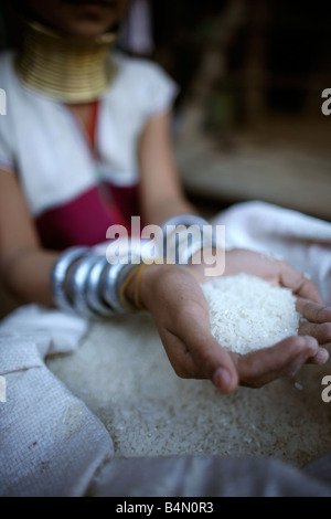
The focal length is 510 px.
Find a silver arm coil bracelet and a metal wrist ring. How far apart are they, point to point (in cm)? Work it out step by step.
Silver arm coil bracelet: pixel (89, 283), depth ≈ 51.3 cm
Metal wrist ring: pixel (63, 274), depth ≈ 53.1 cm
Offset in the image plane ≈ 3.1 cm
Depth offset = 53.1 - 51.3 = 1.8 cm
Straight-line distance = √(offset in the image plane² + depth offset²) = √(3.1² + 1.8²) = 3.6 cm
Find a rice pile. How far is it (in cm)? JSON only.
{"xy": [249, 313], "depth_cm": 45.4}
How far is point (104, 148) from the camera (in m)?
0.67
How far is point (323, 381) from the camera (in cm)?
46.6
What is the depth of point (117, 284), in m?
0.50
